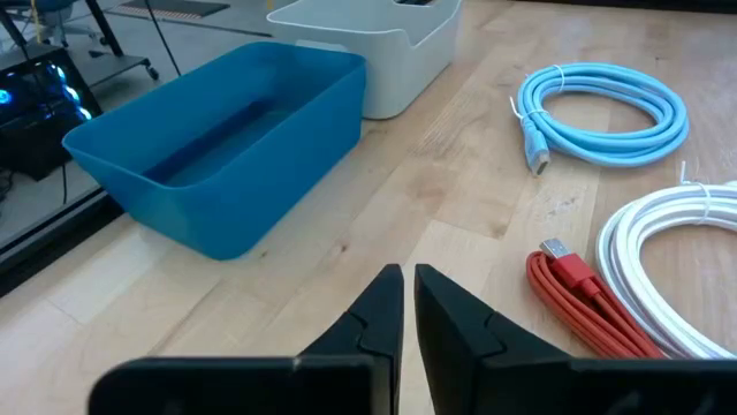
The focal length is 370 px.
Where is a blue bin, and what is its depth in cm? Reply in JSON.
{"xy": [230, 137], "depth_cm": 33.5}
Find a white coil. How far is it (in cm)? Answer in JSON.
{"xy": [679, 254], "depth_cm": 21.6}
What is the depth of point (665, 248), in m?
0.220
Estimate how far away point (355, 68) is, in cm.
27.4
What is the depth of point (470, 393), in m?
0.063
